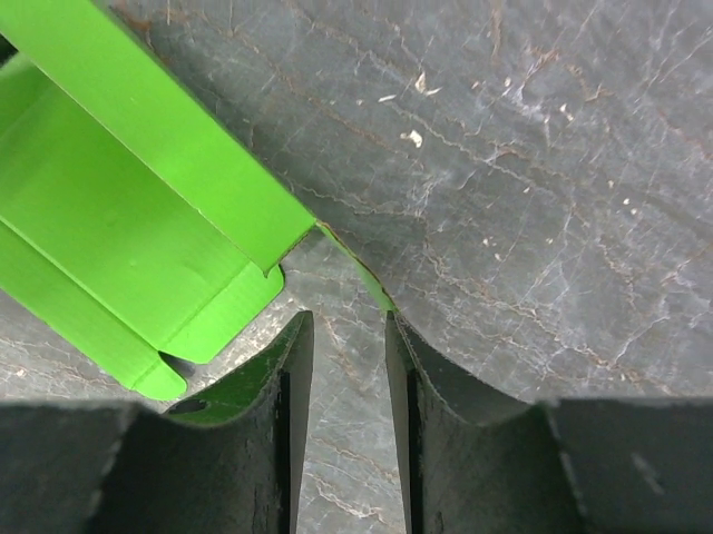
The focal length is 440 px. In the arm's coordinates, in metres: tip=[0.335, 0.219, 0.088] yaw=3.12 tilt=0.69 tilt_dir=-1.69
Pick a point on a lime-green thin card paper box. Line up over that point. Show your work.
Lime-green thin card paper box: at (147, 233)
Going straight down, the gripper lands at: (336, 274)
Offset right in the image ≈ -0.092 m
Offset up in the image ≈ 0.023 m
Image right, in the arm's axes = (cos(yaw), sin(yaw)) = (cos(3.12), sin(3.12)) = (-1.000, 0.022)
Image up, in the arm's axes = (-sin(yaw), cos(yaw)) = (-0.022, -1.000)
Move = offset right · image right + offset up · image up = -0.092 · (-1.000, 0.022) + 0.023 · (-0.022, -1.000) = (0.091, -0.025) m
New position = tip + move = (0.335, 0.219) + (0.091, -0.025) = (0.426, 0.194) m
Length of the move = √(0.091² + (-0.025)²) = 0.094 m
Already lined up (within 0.02 m)? 0.094 ≥ 0.02, so no
